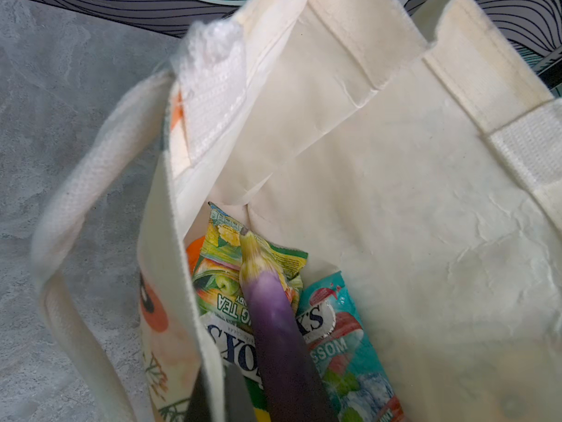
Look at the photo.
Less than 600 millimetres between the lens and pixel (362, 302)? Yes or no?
yes
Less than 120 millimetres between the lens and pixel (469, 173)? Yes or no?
no
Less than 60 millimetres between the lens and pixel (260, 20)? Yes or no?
no
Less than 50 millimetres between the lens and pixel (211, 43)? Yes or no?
no
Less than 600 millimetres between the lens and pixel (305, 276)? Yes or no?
yes
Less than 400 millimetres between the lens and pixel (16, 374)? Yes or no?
yes
